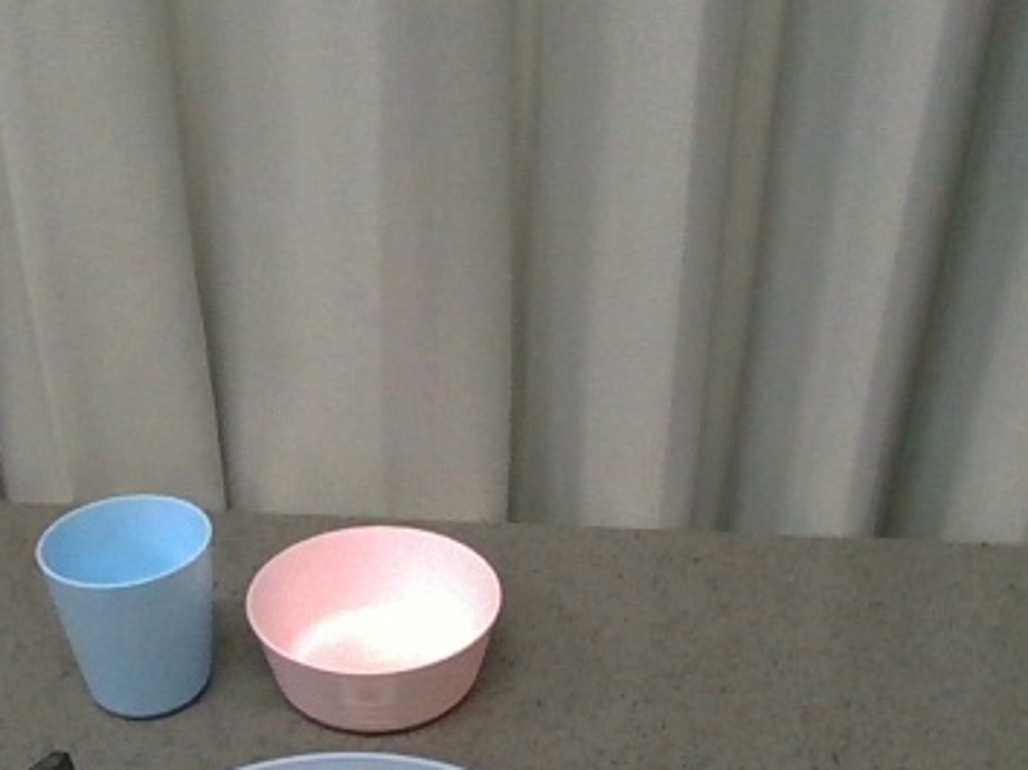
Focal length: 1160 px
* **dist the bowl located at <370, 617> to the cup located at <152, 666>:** 12.3 centimetres.
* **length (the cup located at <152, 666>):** 10.5 centimetres.
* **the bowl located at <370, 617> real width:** 11.4 centimetres.
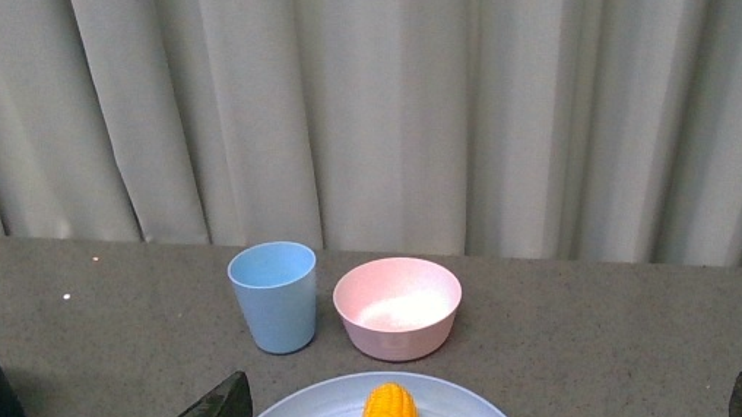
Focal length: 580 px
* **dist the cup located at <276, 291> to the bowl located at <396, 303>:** 14.5 centimetres.
